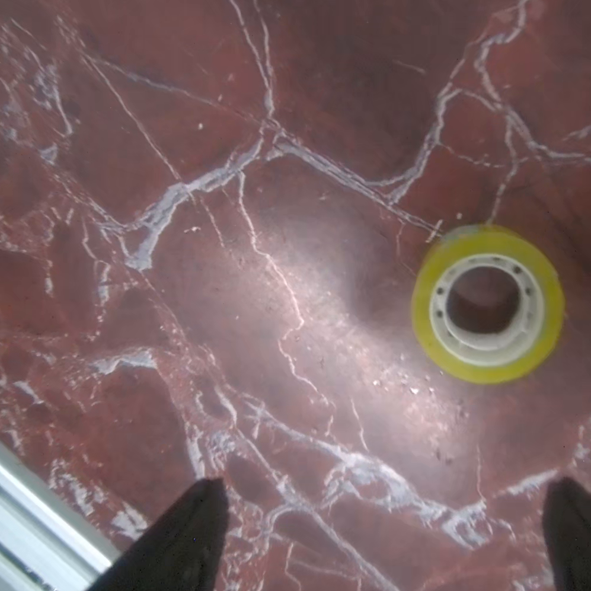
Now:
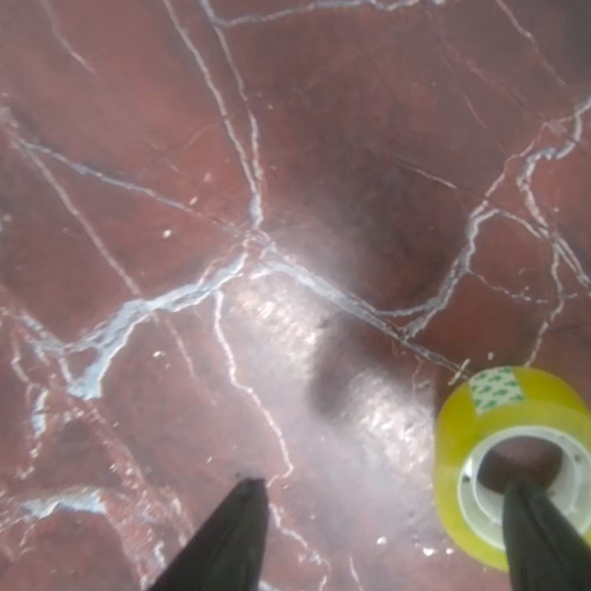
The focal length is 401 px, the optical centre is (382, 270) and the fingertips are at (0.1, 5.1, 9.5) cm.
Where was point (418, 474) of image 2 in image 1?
[404, 321]
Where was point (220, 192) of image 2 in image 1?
[241, 89]
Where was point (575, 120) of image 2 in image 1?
[519, 9]
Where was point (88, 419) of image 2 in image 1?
[142, 288]
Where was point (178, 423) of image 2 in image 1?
[212, 287]
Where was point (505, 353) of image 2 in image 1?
[471, 213]
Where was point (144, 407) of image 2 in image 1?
[185, 275]
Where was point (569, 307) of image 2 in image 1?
[521, 169]
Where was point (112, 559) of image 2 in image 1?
[162, 408]
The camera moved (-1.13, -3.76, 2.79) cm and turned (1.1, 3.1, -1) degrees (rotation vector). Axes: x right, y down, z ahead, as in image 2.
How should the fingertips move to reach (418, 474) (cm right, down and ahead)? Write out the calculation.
In image 1: (404, 321)
Lens distortion: small
With the camera's turn undone = (404, 321) rotated by (-1.1, -3.1, 1) degrees = (381, 329)
Shift in y = 329 - 474 = -145 px
Pixels from centre = 329 - 270 = 59 px
Depth = (focal length * move down - pixels from centre * move ahead) / shift = (401 * (-3.76) - 59 * 2.79) / (-145) = (-1507.76 - 164.61) / (-145) = -1672.37 / (-145) = 11.5 cm
Right of the camera ≈ 1.0 cm
Down from the camera ≈ 5.5 cm
From the fingertips = (right, down, depth) - fingertips = (1.0, 5.5, 11.5) - (0.1, 5.1, 9.5) = (0.9, 0.4, 2.0) cm
If I closed now, would that point be between the fingertips? no
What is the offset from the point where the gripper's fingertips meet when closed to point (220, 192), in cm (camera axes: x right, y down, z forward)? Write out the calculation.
In image 1: (241, 89)
Lens distortion: small, but non-square pixels can throw off triangulation
Estimated depth ≈ 11.2 cm
Right of the camera ≈ -4.5 cm
Down from the camera ≈ -2.0 cm
From the fingertips = (right, down, depth) - fingertips = (-4.5, -2.0, 11.2) - (0.1, 5.1, 9.5) = (-4.6, -7.1, 1.7) cm
If I closed now, would that point be between the fingertips? no
